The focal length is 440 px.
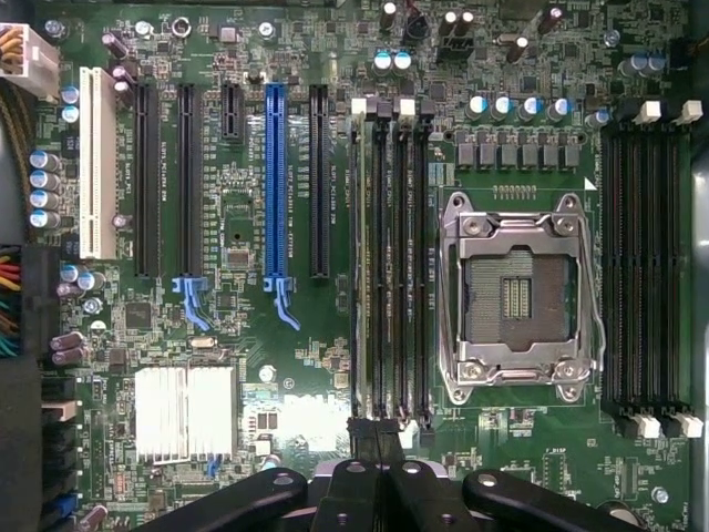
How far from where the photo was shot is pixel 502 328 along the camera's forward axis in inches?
8.48

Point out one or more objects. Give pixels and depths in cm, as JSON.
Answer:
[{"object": "socket", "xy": [519, 295], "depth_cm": 21.6}]

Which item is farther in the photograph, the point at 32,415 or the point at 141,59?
the point at 141,59

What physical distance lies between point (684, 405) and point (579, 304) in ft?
0.236

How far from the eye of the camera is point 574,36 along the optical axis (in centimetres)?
22.0

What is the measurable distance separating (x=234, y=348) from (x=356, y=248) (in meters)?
0.077

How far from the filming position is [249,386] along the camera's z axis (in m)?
0.214

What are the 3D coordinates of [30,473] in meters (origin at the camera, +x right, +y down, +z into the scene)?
(-0.135, 0.085, 0.180)

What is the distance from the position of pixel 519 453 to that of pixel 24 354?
235 millimetres

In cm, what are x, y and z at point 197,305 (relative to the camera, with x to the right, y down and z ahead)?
(-7.5, 1.6, 21.0)

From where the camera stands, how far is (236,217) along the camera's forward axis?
21.4 centimetres

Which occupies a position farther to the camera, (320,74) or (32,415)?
(320,74)

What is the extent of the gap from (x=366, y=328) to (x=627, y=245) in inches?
5.45

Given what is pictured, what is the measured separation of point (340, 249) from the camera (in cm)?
21.6

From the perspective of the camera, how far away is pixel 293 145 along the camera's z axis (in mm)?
215

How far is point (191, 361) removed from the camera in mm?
213

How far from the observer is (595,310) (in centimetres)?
21.5
